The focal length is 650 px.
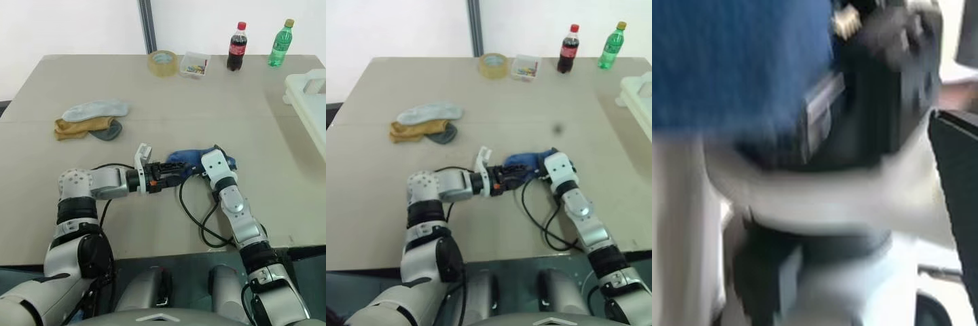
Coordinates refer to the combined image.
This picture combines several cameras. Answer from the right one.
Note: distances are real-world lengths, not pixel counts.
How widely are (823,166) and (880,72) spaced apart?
0.025m

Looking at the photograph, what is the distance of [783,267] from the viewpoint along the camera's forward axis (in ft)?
0.546

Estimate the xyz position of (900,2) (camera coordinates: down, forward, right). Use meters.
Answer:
(-0.041, 0.167, 0.022)

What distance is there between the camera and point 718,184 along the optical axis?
15.9cm

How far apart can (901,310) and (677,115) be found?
14.1 centimetres

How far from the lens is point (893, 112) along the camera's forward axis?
0.462 ft

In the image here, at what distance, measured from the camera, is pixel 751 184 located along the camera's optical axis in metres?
0.150

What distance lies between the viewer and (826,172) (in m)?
0.148

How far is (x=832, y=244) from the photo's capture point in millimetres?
173

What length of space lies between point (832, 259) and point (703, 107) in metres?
0.105

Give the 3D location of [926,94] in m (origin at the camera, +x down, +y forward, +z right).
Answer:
(-0.016, 0.151, 0.025)

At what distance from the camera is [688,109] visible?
0.256ft

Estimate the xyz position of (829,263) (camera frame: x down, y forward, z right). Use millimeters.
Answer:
(26, 178, 3)

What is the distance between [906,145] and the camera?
14.7 centimetres

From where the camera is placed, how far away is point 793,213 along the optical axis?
0.492ft
